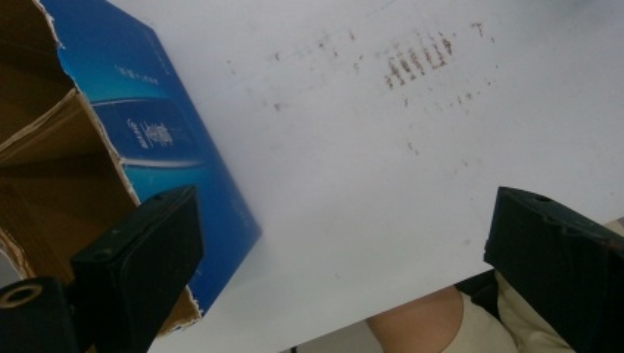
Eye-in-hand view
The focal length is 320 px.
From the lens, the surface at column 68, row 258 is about 9.2 inches away.
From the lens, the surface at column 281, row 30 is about 12.7 inches away.
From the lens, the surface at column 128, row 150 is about 7.7 inches away.
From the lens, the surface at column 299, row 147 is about 13.5 inches away.
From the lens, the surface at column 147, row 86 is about 10.2 inches away.
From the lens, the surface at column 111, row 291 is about 2.4 inches away.
